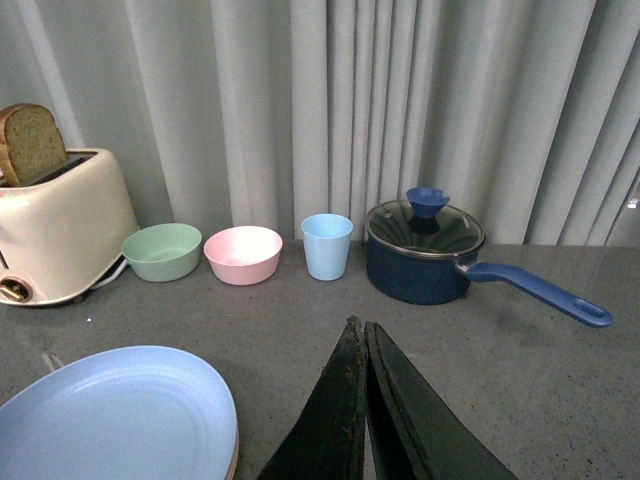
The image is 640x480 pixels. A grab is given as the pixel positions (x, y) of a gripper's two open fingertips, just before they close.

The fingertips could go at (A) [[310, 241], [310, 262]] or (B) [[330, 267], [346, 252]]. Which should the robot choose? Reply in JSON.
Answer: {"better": "A", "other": "finger_hits_object"}

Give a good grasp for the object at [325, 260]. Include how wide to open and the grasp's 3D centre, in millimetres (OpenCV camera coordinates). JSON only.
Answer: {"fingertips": [[296, 252], [357, 254]], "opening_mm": 88, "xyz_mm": [9, 12, 583]}

